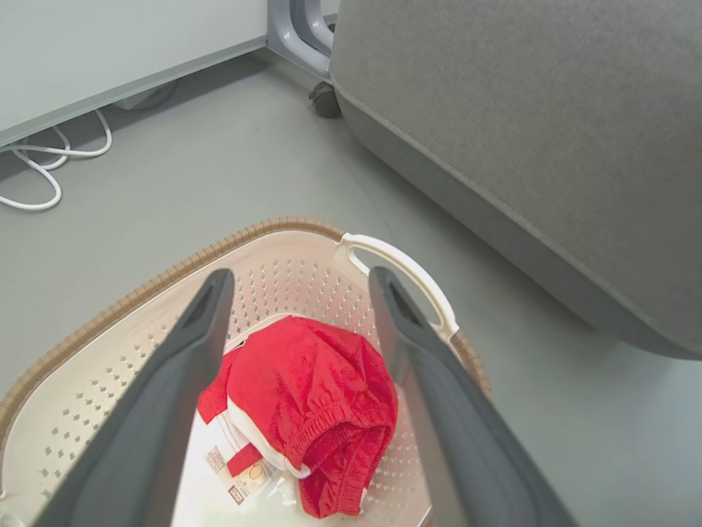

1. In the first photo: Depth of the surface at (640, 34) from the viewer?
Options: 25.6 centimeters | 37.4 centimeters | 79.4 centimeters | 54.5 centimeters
25.6 centimeters
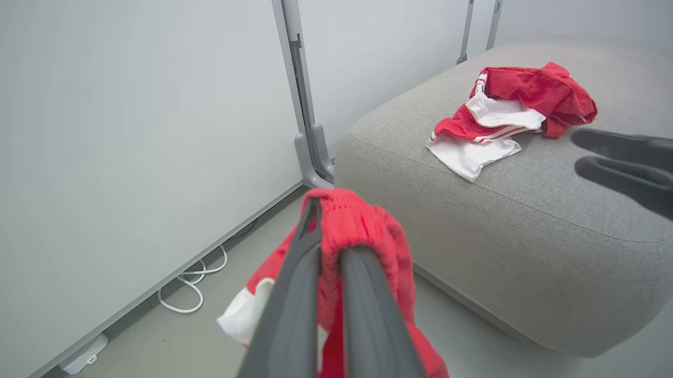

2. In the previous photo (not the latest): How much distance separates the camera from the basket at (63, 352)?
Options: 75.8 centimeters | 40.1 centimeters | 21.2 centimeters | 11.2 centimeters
21.2 centimeters
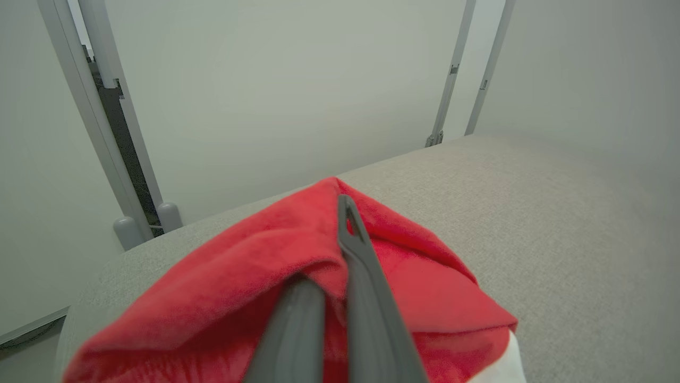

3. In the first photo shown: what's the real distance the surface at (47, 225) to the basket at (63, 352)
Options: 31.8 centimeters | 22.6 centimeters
31.8 centimeters
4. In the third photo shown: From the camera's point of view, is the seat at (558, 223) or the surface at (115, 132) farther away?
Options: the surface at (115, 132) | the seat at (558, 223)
the surface at (115, 132)
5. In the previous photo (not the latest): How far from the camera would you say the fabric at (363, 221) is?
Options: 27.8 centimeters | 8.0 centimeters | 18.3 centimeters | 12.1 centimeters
8.0 centimeters
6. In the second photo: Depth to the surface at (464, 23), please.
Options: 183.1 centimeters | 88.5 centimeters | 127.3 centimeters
127.3 centimeters
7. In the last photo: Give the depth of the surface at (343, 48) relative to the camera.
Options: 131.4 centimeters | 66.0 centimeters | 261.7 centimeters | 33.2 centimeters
66.0 centimeters
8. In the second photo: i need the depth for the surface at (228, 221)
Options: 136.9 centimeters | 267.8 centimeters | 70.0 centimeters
70.0 centimeters
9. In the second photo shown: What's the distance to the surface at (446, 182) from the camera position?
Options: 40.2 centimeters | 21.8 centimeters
40.2 centimeters
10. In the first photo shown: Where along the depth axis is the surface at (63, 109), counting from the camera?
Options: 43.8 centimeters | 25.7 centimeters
43.8 centimeters
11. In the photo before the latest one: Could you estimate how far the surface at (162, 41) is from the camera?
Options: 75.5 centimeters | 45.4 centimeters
45.4 centimeters
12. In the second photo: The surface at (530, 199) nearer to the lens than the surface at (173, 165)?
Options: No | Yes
Yes
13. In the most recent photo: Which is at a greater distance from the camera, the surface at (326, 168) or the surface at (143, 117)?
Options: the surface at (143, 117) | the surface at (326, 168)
the surface at (326, 168)
